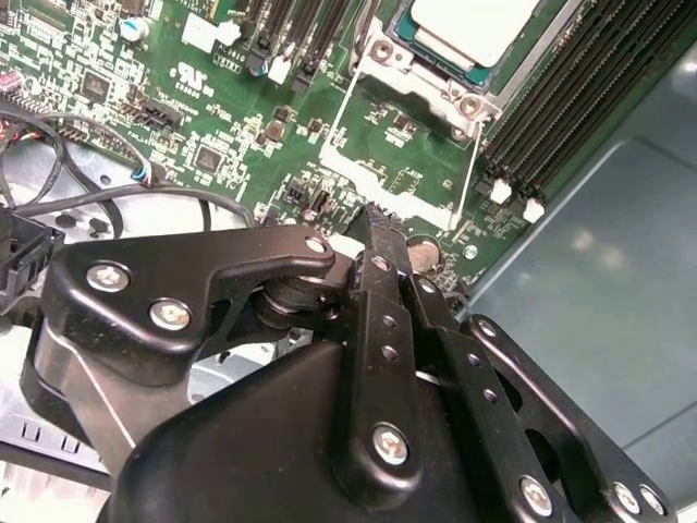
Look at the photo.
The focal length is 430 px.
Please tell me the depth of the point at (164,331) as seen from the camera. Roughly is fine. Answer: 7 cm
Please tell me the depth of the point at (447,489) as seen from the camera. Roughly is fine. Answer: 7 cm
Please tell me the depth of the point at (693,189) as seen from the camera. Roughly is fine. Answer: 16 cm
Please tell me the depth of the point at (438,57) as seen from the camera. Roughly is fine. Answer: 18 cm
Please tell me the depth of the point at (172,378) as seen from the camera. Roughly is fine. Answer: 7 cm
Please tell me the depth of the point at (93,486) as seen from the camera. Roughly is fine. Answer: 23 cm
